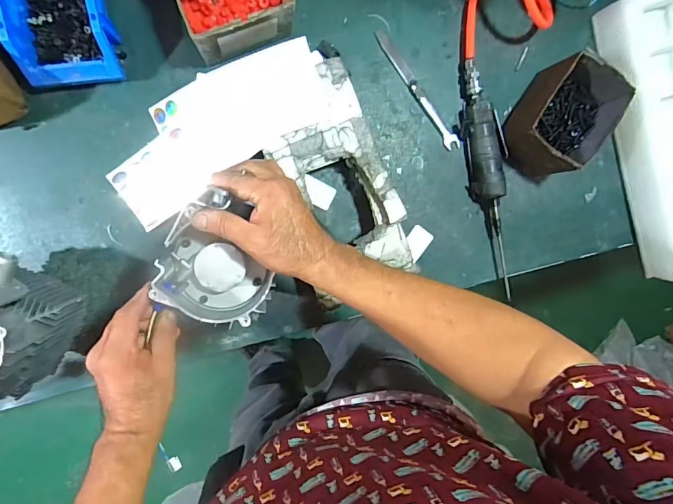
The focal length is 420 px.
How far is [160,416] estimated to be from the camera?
0.41 metres

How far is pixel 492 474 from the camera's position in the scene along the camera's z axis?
25.9 cm

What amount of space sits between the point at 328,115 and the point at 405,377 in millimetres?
370

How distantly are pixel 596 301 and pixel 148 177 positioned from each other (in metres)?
1.57

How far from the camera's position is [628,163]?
0.67m

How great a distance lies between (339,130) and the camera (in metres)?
0.57

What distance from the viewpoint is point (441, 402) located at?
0.52 metres

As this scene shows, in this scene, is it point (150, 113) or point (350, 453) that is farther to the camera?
point (150, 113)

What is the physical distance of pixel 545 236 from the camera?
27.08 inches

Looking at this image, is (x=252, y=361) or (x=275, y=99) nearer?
(x=275, y=99)

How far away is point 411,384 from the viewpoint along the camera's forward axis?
565mm

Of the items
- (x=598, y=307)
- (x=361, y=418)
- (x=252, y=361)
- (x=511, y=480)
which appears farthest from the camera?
(x=598, y=307)

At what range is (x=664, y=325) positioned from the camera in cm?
152.0

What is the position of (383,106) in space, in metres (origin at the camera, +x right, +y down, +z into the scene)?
(0.070, -0.217, 0.636)

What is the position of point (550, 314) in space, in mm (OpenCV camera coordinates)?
(758, 224, 1495)

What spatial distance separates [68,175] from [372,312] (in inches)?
19.19

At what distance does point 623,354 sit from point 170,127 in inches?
65.54

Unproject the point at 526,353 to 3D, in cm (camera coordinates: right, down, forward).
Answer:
(15.1, 8.1, 33.3)

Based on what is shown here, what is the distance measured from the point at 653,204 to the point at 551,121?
0.23 metres

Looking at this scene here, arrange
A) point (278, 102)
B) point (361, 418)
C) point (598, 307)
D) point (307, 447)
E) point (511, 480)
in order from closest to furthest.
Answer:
point (511, 480)
point (307, 447)
point (361, 418)
point (278, 102)
point (598, 307)

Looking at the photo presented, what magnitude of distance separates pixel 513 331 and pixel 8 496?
71.76 inches

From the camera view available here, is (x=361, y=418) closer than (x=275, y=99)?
Yes

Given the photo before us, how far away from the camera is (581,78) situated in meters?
0.62
